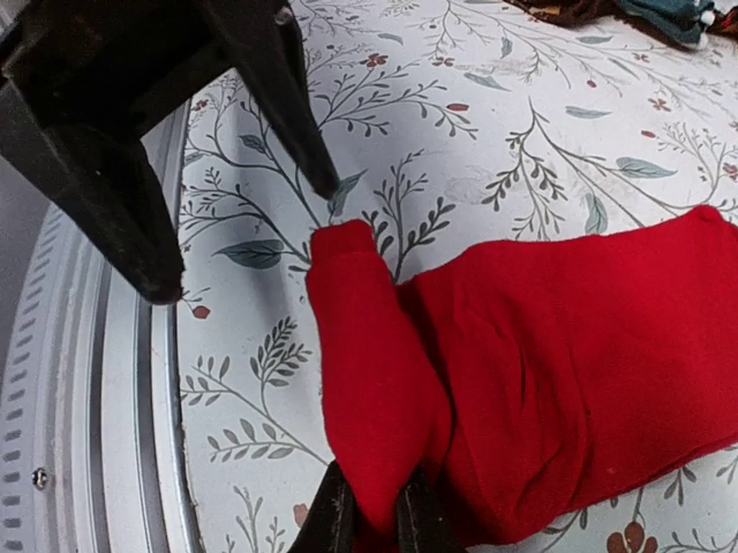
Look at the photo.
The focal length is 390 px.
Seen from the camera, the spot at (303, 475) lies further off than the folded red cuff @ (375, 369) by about 2.2 centimeters.
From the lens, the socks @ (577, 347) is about 10.3 centimeters away.
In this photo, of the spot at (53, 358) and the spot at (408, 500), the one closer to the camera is the spot at (408, 500).
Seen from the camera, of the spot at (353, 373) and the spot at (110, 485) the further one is the spot at (110, 485).
